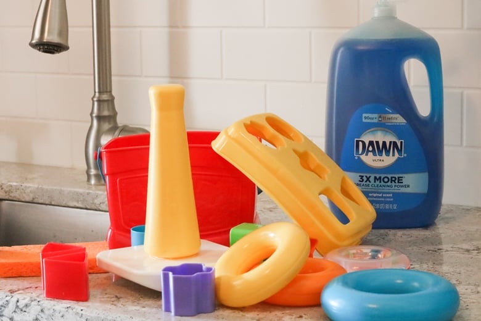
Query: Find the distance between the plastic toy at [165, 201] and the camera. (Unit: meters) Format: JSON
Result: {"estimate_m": 1.21}
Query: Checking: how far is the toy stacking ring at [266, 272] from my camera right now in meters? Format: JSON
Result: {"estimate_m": 1.12}
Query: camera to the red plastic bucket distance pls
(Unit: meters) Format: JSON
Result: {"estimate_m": 1.32}
